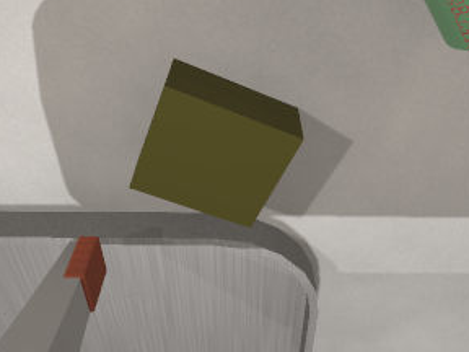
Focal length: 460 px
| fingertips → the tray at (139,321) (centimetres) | 7.6 |
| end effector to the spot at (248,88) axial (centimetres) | 1.9 |
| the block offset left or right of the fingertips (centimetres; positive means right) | -2.4 |
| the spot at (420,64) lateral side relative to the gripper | right |
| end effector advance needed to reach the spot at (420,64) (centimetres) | 1.9 |
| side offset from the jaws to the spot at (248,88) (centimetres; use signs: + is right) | -1.6 |
